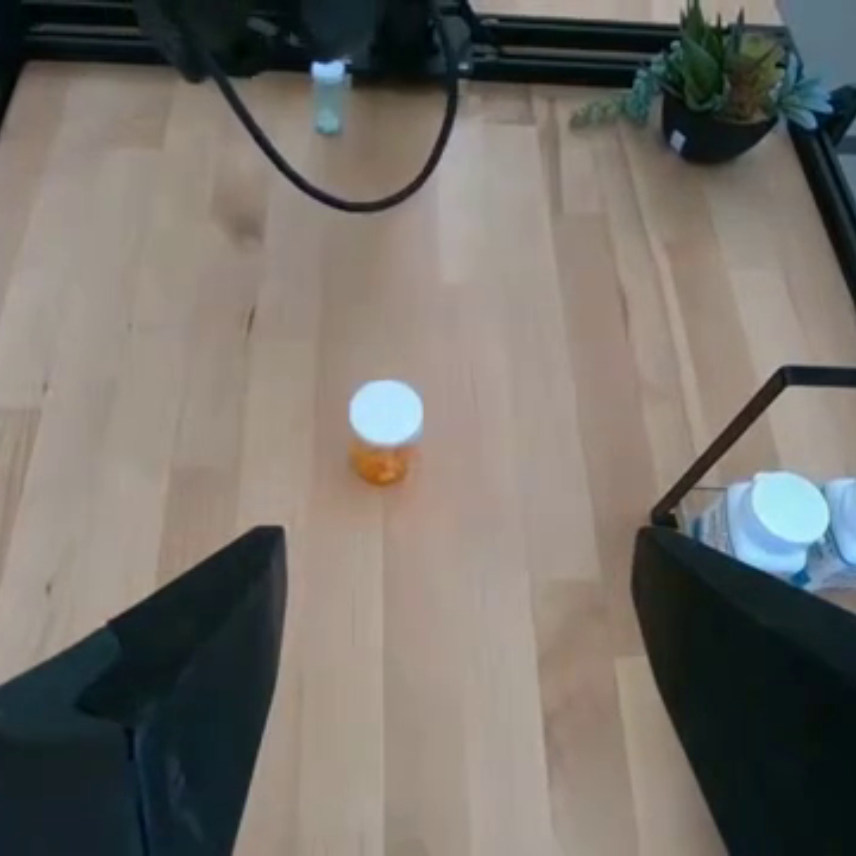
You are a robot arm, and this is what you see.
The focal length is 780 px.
(1) Please check if the white-capped orange bottle located at column 388, row 403's width goes beyond 2.2 centimetres.
Solution: Yes.
(2) Quick one: the white-capped orange bottle located at column 388, row 403 or the white medicine bottle located at column 762, row 524, which is farther out from the camera?
Solution: white-capped orange bottle
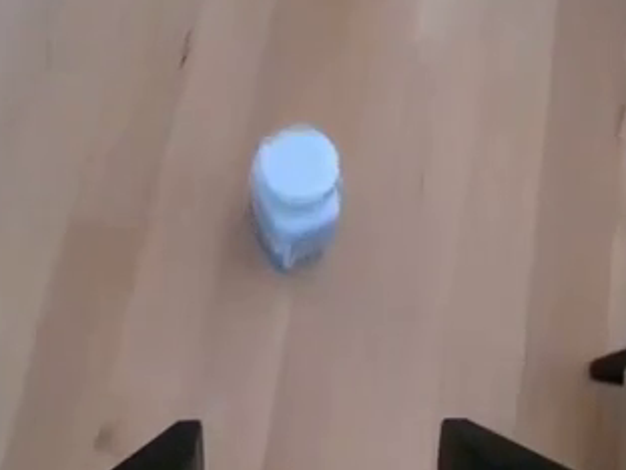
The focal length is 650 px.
(3) Please check if the white cap located at column 295, row 159's width goes beyond 2 centimetres.
Solution: Yes.
